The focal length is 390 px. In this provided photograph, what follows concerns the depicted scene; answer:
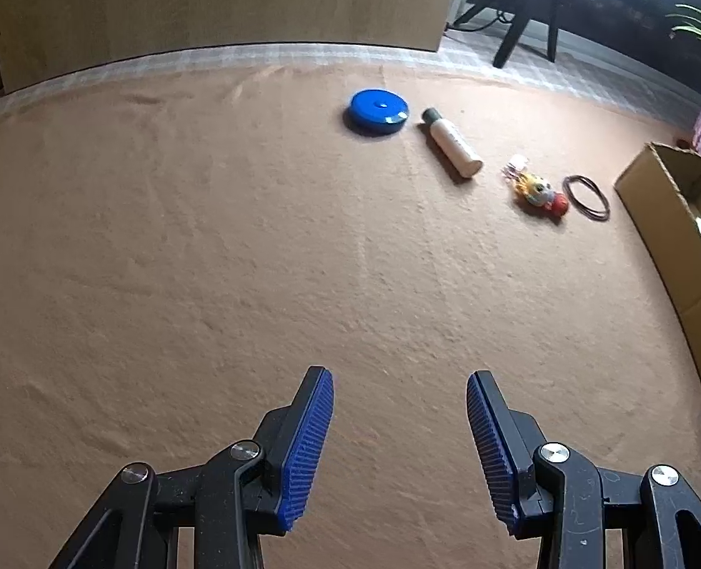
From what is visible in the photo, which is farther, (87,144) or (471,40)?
(471,40)

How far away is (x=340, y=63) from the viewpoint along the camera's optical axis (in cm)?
34.8

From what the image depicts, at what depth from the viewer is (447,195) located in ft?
0.888

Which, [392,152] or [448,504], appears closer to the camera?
[448,504]

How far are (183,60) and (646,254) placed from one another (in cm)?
49.7

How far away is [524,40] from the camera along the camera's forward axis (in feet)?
1.521

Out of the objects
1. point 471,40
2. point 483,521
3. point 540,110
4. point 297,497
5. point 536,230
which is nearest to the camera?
point 297,497

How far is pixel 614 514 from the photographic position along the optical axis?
2.19 inches

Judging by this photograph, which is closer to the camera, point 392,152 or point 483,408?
point 483,408

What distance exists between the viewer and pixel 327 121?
0.293m

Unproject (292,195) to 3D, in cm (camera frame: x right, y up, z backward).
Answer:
(-4.0, 5.9, -25.3)

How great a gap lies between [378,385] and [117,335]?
153 mm

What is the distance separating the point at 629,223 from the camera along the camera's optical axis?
11.48 inches

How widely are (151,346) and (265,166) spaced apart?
0.478ft

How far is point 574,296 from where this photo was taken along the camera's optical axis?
24.3 cm

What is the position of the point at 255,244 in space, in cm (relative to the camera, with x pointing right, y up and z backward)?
(-5.9, 2.4, -23.2)

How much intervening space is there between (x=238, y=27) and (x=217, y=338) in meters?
0.328

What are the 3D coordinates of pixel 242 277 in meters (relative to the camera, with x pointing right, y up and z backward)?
(-0.064, 0.004, -0.221)

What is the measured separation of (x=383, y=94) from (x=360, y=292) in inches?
7.30

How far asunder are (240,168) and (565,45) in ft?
1.934

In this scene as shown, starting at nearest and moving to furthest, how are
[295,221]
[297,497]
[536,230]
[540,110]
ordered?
[297,497]
[295,221]
[536,230]
[540,110]

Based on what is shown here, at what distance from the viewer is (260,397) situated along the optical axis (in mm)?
190

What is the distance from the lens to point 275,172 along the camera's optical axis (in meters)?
0.261
